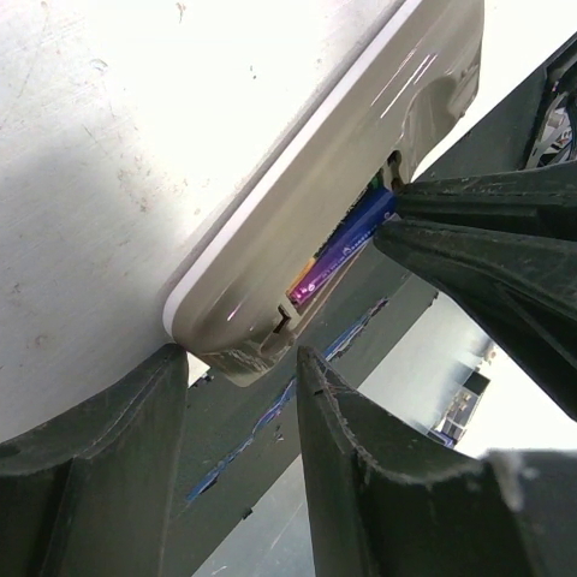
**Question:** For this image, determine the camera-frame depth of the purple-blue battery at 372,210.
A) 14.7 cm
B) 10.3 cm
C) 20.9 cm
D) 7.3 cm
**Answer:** A)

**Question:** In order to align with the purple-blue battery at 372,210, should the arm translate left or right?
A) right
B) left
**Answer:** A)

